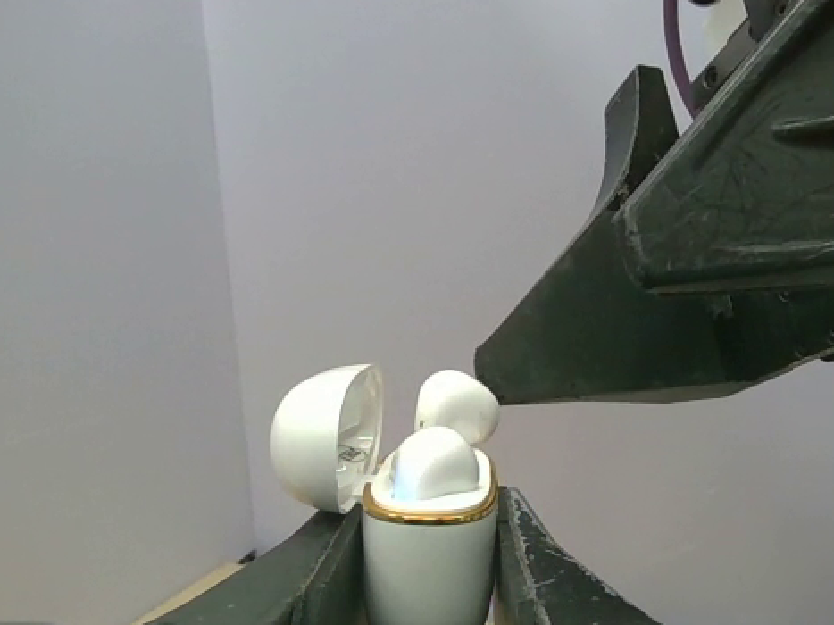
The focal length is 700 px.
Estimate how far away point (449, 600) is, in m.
0.109
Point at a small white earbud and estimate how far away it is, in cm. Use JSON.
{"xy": [454, 400], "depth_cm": 14.6}
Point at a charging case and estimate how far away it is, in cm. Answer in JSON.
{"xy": [431, 547], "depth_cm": 10.6}
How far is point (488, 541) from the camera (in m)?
0.112
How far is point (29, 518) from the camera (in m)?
0.634
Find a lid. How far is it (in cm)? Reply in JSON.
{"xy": [327, 422], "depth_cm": 10.9}
